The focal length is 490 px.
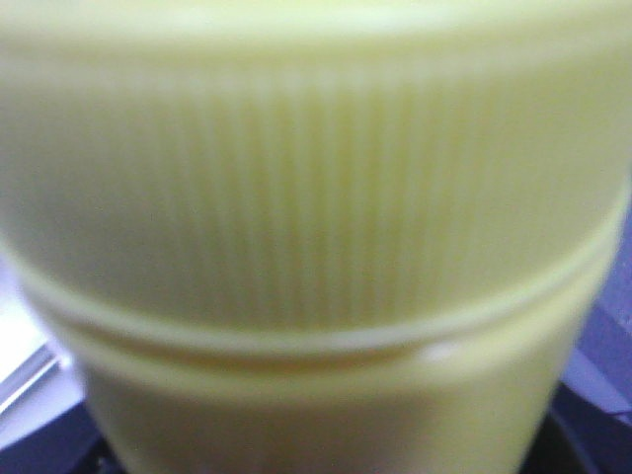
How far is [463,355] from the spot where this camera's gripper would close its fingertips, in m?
0.046

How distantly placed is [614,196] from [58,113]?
0.184 meters

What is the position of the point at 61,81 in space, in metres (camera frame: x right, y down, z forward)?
(-0.050, -0.029, 0.097)

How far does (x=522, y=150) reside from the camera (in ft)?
0.435

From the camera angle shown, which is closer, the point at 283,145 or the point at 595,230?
the point at 283,145

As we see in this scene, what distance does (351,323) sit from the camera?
0.389 ft

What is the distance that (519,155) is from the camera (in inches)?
5.25

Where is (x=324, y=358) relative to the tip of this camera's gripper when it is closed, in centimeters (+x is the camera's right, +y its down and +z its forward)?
(0.0, -0.2, -0.9)

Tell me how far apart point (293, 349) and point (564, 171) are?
0.113 meters

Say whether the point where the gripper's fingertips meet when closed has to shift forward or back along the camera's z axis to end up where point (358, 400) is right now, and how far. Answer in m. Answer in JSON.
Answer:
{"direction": "back", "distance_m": 0.031}

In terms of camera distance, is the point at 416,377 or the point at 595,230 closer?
the point at 416,377

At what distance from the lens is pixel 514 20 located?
0.137 meters

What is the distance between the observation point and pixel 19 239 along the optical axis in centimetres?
8.6

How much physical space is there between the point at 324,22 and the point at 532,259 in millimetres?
104

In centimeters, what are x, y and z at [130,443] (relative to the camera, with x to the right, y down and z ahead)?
(-2.5, 3.0, 6.8)

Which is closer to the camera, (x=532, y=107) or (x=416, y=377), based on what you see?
(x=416, y=377)

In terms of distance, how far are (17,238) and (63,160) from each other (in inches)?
0.64

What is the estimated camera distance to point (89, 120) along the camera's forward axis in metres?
0.090

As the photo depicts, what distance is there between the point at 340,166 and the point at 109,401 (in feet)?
0.232

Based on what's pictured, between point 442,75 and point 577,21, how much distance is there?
0.057 meters

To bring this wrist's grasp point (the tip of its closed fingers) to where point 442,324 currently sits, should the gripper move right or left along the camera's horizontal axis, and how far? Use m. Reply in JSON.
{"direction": "right", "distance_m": 0.035}

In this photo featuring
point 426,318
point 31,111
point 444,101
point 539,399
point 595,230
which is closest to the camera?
point 539,399

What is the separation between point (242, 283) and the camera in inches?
4.14

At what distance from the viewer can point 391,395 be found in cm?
8.1

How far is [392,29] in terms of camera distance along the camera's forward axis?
125 mm

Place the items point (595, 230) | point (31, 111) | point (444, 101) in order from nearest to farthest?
1. point (31, 111)
2. point (444, 101)
3. point (595, 230)

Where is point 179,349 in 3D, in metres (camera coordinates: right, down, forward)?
(-0.031, 0.028, 0.112)
